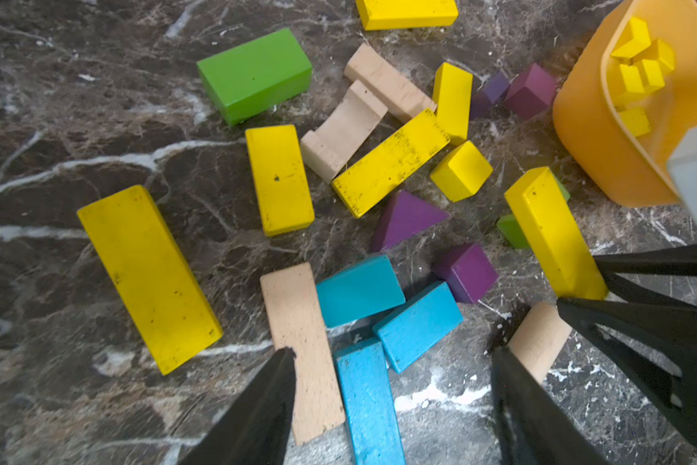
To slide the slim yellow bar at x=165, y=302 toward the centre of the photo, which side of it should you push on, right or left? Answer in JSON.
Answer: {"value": "left"}
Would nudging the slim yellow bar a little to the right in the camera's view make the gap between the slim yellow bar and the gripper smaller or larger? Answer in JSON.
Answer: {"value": "smaller"}
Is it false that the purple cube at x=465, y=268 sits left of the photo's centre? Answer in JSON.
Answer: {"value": "yes"}
